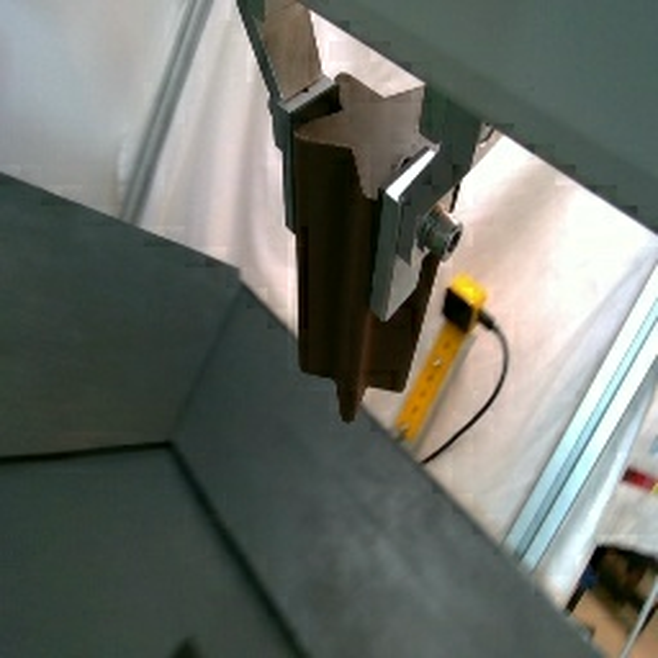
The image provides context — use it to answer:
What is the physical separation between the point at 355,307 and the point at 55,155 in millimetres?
958

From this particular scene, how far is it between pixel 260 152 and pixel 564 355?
1.923ft

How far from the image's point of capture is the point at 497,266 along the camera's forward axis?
0.55m

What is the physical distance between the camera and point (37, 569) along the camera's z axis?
0.31 m

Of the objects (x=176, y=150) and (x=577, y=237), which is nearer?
(x=577, y=237)

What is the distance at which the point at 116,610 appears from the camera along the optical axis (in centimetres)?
32.6

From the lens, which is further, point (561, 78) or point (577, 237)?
point (577, 237)

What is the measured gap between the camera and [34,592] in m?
0.30

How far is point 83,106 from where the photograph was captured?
853 millimetres

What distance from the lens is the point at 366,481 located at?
0.47 m

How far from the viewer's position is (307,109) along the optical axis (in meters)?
0.13

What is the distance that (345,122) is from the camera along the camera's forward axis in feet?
0.42

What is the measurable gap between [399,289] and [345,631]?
0.36 metres

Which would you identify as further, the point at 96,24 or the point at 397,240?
the point at 96,24

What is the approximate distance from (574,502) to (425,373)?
0.20m

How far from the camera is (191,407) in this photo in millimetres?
533

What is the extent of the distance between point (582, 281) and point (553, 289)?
0.104 feet

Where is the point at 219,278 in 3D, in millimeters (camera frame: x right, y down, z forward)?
(-155, -61, 614)

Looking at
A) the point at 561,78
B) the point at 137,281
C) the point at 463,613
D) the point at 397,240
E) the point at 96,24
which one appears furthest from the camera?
the point at 96,24

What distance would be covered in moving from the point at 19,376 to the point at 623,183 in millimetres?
460

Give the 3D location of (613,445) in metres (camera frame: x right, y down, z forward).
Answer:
(0.330, 0.097, 0.451)

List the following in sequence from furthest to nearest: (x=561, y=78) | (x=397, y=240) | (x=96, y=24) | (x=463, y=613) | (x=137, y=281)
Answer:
(x=96, y=24), (x=137, y=281), (x=463, y=613), (x=397, y=240), (x=561, y=78)

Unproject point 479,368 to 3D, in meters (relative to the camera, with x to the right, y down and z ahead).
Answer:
(0.218, 0.038, 0.554)
